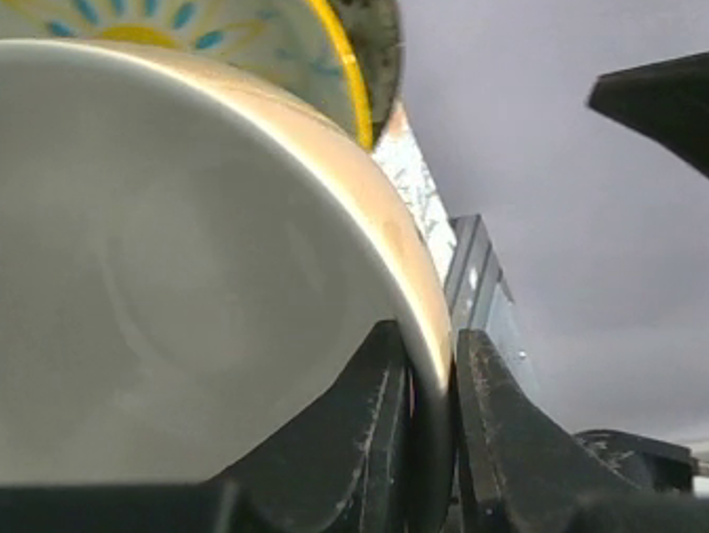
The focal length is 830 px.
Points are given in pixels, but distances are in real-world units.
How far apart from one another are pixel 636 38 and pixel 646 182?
4.48 inches

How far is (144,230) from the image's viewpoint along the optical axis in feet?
0.557

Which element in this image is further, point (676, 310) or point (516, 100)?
point (676, 310)

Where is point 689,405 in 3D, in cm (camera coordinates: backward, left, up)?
(-71.9, -30.1, -12.5)

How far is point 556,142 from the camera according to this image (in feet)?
1.973

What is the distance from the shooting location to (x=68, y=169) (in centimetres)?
15.6

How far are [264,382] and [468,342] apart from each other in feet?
0.196

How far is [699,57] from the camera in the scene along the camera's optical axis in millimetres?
244

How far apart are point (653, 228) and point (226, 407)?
518 mm

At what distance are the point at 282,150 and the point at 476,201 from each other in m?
0.549

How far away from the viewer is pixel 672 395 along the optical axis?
28.19 inches

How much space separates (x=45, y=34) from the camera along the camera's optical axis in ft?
0.722

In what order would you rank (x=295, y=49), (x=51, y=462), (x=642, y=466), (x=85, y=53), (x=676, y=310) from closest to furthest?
1. (x=85, y=53)
2. (x=51, y=462)
3. (x=295, y=49)
4. (x=642, y=466)
5. (x=676, y=310)

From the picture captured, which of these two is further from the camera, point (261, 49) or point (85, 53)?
point (261, 49)

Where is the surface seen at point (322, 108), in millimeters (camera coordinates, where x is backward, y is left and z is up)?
(-199, 7, 38)

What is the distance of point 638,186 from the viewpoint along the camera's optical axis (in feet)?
1.987

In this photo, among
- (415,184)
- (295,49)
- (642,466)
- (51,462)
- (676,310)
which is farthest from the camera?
(676,310)

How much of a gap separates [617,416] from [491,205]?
0.825 ft

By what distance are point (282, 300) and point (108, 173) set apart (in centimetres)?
4.2

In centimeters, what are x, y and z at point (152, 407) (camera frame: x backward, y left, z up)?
(-17.9, 4.2, -3.0)

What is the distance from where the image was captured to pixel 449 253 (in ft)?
1.957

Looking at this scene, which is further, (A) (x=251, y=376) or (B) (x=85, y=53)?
(A) (x=251, y=376)

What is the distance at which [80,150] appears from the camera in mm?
151
